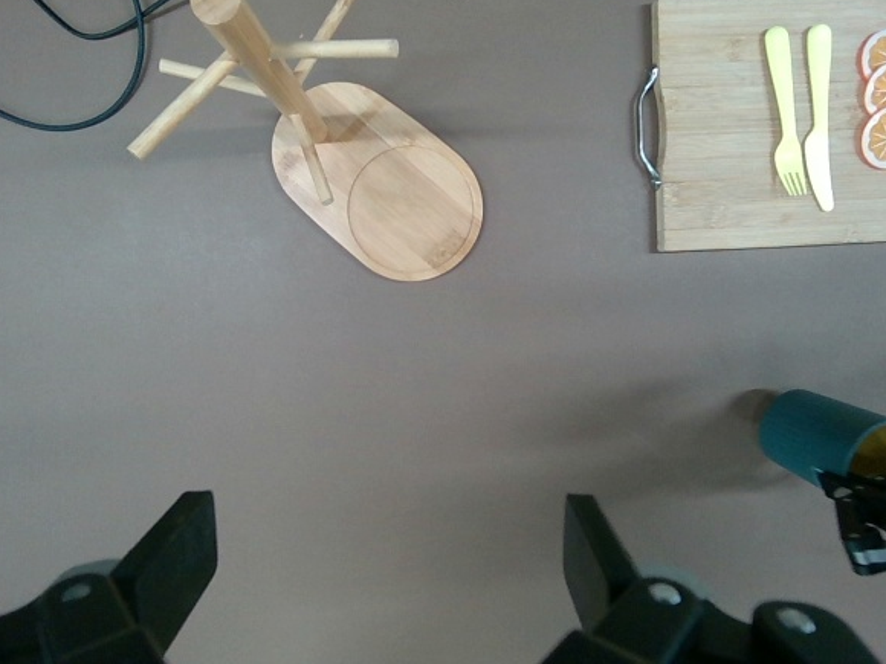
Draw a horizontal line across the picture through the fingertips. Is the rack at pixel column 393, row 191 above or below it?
Above.

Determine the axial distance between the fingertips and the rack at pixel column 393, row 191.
413 millimetres.

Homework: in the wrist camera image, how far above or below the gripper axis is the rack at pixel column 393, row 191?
Up 134 millimetres.

